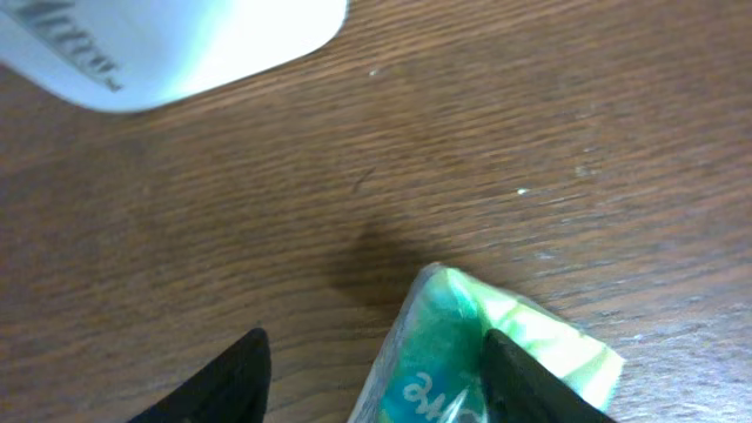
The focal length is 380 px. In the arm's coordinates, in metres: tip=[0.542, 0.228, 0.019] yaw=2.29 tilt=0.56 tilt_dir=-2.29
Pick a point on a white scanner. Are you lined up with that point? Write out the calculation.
White scanner: pixel (154, 47)
Spot straight below the gripper: (378, 331)
Error right in the picture ~ -0.061 m
Error up in the picture ~ 0.080 m
Picture right, in the arm's axes = (cos(yaw), sin(yaw)) = (cos(2.29), sin(2.29)) = (-0.659, 0.752)
Picture up, in the arm's axes = (-sin(yaw), cos(yaw)) = (-0.752, -0.659)
Move = error right * picture right + error up * picture up = -0.061 * (-0.659, 0.752) + 0.080 * (-0.752, -0.659) = (-0.020, -0.099) m
Target = tip + move = (0.542, 0.228) + (-0.020, -0.099) = (0.522, 0.129) m
Length of the move = sqrt((-0.020)**2 + (-0.099)**2) = 0.101 m
Lined up (within 0.02 m)? 0.101 >= 0.02, so no
